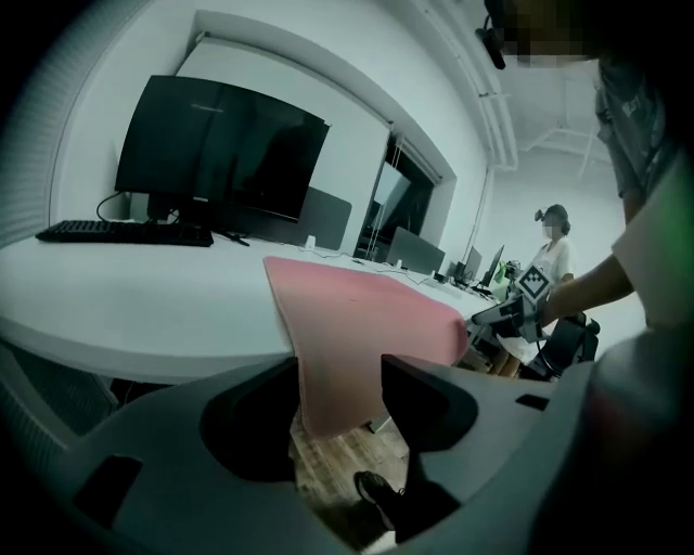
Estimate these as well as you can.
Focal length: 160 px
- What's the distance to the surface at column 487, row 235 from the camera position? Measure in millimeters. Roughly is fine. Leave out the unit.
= 1981
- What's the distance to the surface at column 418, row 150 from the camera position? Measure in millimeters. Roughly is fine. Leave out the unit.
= 1097
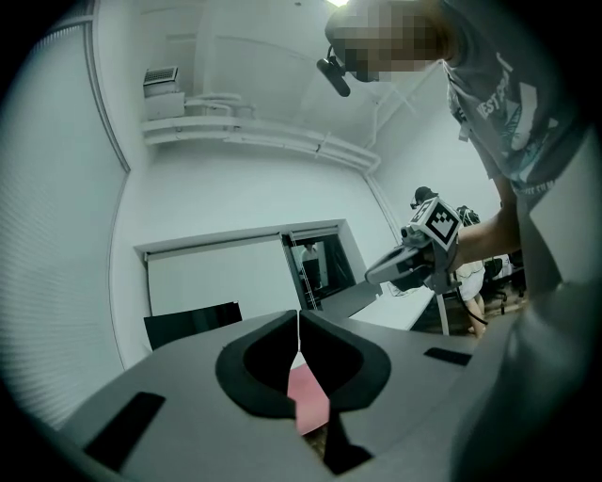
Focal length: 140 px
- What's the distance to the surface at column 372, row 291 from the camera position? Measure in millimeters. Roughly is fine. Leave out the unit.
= 1342
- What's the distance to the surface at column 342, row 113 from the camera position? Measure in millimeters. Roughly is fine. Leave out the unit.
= 1893
